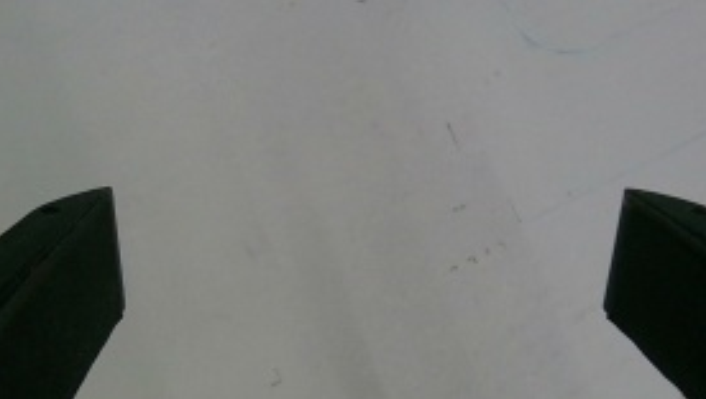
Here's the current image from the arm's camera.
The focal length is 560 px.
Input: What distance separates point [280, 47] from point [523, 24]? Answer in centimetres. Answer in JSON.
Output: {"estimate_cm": 13.9}
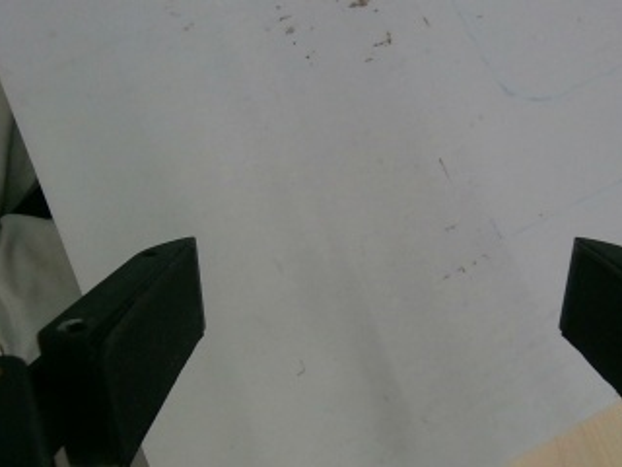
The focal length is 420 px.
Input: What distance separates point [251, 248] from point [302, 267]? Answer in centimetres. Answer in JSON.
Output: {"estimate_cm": 3.4}
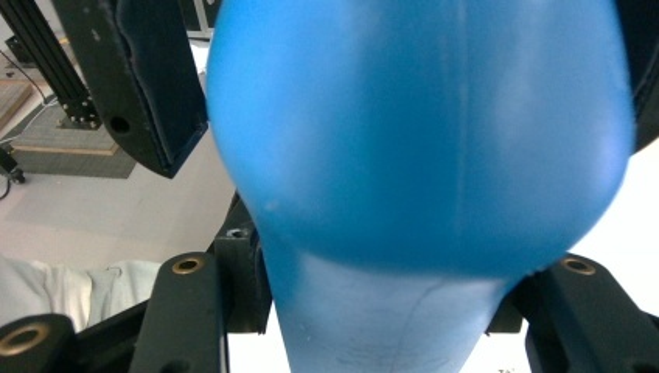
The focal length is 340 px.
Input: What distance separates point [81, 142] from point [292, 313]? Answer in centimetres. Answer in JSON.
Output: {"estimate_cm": 157.7}
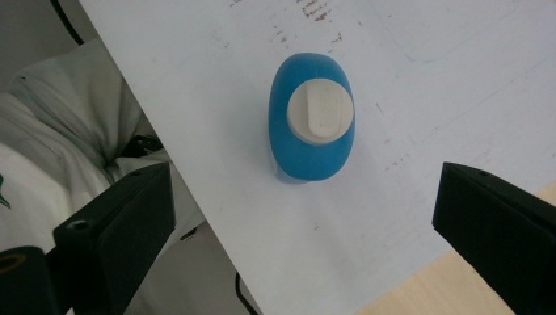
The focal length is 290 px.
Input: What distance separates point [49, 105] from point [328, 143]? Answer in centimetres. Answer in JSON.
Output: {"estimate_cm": 46.7}
